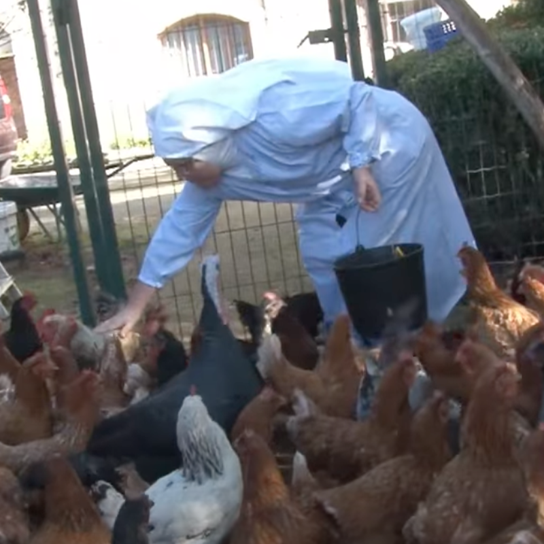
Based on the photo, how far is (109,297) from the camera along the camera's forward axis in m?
6.61

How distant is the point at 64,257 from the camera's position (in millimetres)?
10969

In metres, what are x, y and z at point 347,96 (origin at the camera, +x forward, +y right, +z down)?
(4.99, 0.32, -0.74)

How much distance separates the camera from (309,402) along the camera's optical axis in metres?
4.64

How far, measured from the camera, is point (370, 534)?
3.85 m

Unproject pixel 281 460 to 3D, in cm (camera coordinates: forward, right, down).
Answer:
(476, 4, 76)

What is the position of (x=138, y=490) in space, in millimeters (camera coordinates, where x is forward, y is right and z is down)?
(4320, -490, 801)

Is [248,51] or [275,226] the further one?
[248,51]

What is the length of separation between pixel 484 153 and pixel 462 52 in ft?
2.21

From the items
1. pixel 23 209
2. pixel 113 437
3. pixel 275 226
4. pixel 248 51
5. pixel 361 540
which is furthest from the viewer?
pixel 248 51

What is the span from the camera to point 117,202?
1270 centimetres

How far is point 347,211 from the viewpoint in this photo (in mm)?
5297

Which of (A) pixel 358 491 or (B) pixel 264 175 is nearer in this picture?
(A) pixel 358 491

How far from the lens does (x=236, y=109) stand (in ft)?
16.2

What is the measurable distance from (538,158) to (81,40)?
9.43 ft

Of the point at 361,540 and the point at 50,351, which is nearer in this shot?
the point at 361,540

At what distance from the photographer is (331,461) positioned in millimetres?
4348

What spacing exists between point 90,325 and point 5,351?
123 centimetres

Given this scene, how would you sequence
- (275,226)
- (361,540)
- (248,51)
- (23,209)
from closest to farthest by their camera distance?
1. (361,540)
2. (275,226)
3. (23,209)
4. (248,51)

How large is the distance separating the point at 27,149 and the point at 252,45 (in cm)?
488

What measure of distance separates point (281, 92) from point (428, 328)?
1197 mm

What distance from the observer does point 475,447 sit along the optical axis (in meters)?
3.71

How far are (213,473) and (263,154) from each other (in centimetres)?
155
